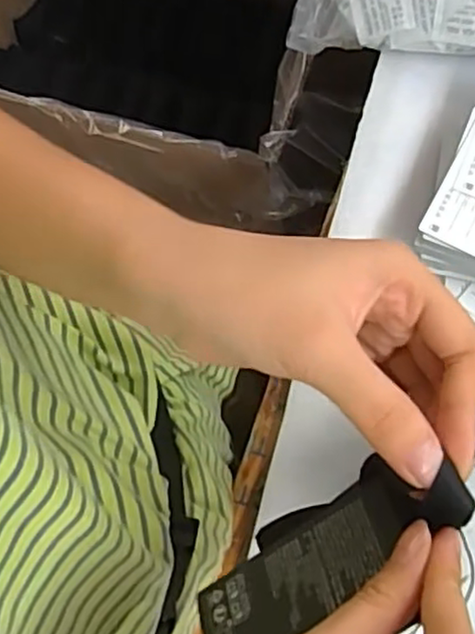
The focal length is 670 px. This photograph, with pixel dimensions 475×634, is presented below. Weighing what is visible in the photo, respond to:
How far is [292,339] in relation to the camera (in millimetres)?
205

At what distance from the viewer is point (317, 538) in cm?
24.0

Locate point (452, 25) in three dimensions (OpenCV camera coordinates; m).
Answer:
(0.150, -0.201, 0.440)

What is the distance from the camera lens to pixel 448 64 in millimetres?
461

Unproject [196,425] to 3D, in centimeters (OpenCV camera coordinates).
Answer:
(-2.0, 6.3, 39.8)

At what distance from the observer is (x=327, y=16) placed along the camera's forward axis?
0.495 metres

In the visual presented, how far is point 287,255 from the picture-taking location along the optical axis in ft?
0.736

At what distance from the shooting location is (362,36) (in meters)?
0.470

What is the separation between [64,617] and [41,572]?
0.108 ft

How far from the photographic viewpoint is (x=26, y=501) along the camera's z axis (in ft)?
0.813

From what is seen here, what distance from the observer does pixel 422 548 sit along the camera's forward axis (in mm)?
201

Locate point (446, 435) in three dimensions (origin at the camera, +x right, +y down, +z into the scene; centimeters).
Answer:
(6.9, 3.9, 20.9)

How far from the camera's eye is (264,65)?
4.481 ft
